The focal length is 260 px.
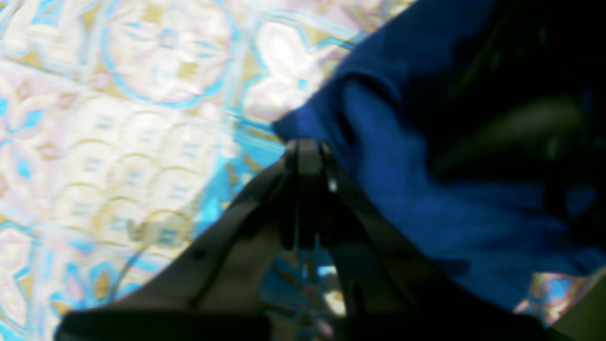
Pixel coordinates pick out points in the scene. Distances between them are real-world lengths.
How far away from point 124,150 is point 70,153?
35mm

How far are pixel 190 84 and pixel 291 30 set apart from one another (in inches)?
2.94

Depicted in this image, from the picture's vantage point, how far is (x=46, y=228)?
0.160 m

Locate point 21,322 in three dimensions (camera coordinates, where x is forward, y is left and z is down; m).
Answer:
(0.158, 0.182, 0.095)

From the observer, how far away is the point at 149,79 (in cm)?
16.4

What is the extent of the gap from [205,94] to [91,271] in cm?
13.3

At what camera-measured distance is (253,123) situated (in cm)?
16.6

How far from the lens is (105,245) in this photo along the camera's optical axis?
161 mm

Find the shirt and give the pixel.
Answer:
[402,180]

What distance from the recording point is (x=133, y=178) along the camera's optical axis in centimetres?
16.2

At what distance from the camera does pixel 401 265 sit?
0.060 meters

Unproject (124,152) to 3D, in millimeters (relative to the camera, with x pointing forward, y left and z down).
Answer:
(163, 116, -14)

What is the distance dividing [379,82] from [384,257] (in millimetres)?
125

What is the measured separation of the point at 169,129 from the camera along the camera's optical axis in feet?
0.537

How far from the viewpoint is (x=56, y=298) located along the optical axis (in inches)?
6.28
